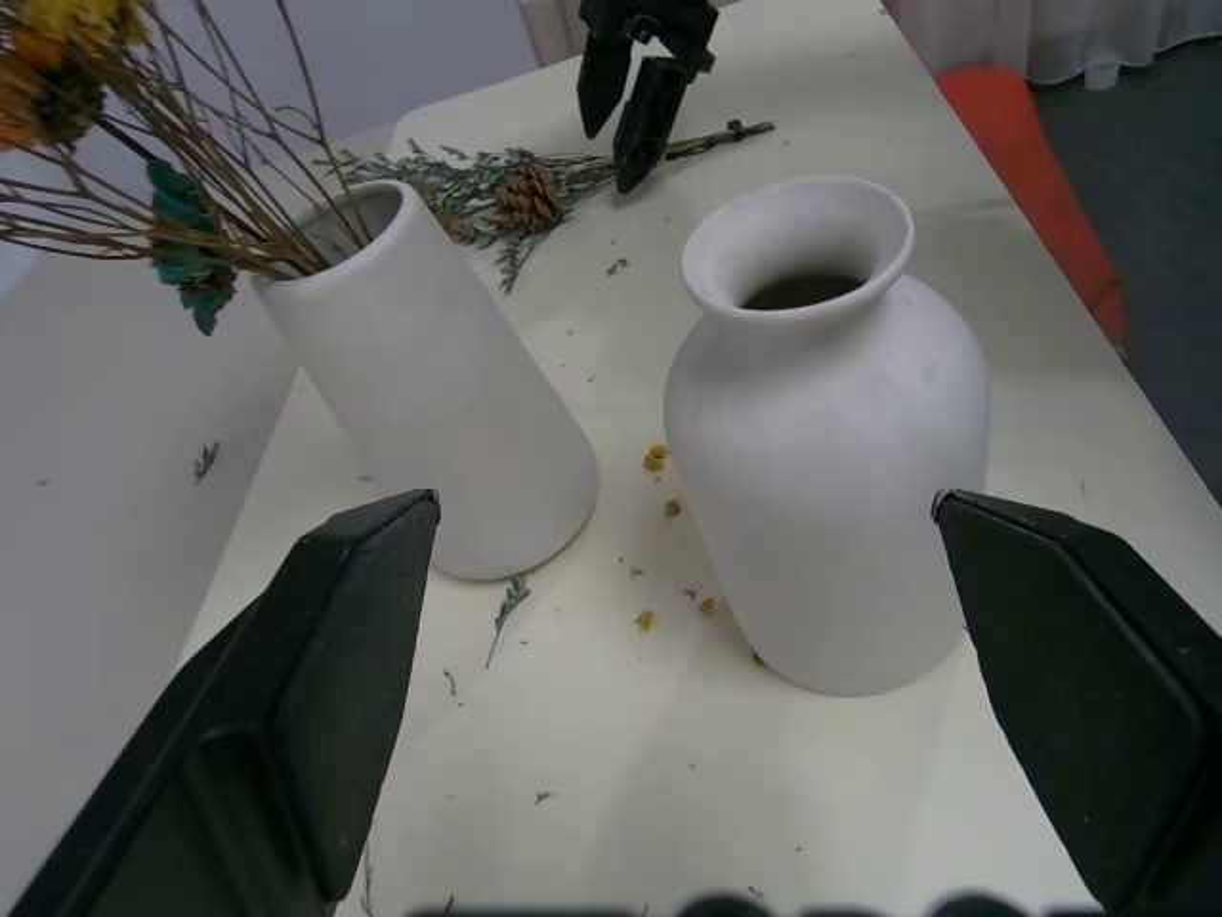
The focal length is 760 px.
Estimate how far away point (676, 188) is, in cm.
44.4
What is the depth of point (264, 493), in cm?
37.3
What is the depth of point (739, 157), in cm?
44.5
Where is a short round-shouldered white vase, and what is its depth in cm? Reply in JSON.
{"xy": [831, 428], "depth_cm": 15.1}
